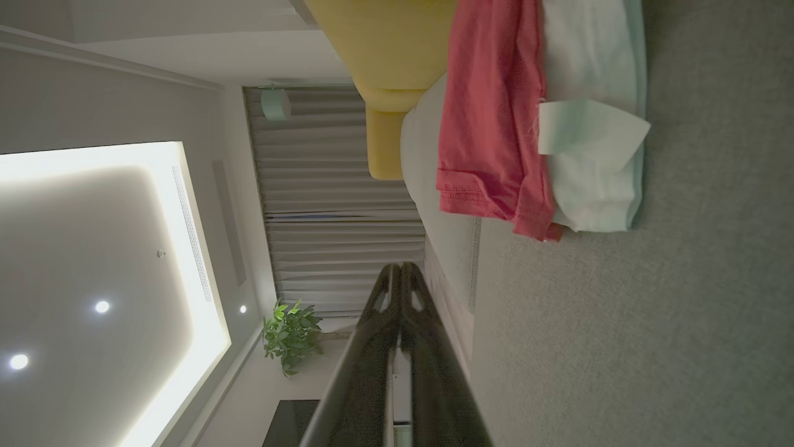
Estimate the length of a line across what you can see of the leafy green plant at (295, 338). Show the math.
Real size ≈ 65.8 cm
Endpoints: (274, 310), (308, 354)
Size in the image = √((308 - 274)² + (354 - 310)²) = 56 px
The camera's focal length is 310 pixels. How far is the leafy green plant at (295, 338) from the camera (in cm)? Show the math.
Distance = focal length · real size / size in the image = 310 · 65.8 / 56 = 364.2 cm
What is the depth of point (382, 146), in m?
2.739
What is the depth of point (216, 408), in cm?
292.0
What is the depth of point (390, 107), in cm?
210.4
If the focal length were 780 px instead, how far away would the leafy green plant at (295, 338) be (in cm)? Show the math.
Distance = focal length · real size / size in the image = 780 · 65.8 / 56 = 916.5 cm
